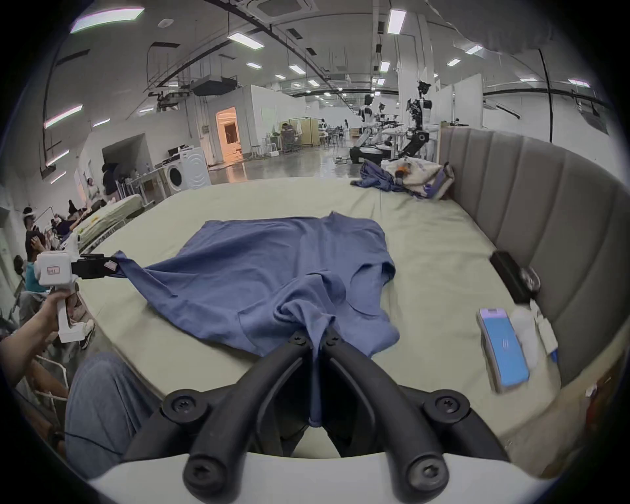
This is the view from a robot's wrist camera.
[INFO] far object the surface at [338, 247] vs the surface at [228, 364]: The surface at [338, 247].
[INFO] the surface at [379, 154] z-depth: 136.7 in.
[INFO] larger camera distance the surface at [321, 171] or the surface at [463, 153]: The surface at [321, 171].
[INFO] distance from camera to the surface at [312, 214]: 24.1 in.
